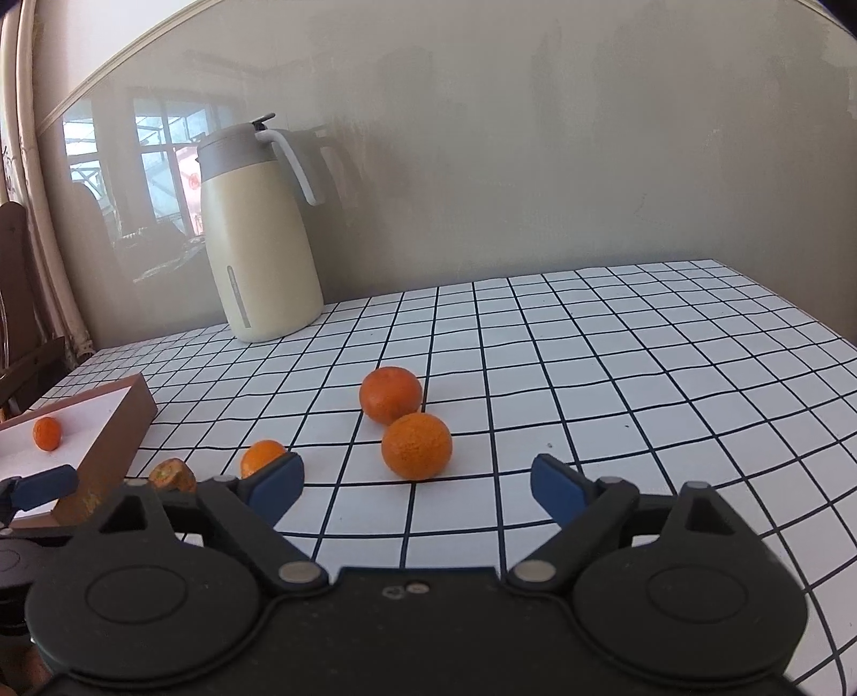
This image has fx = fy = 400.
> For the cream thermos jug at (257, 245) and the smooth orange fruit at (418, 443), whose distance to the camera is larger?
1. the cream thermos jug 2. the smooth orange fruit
1
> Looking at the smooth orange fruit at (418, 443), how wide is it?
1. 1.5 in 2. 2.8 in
1
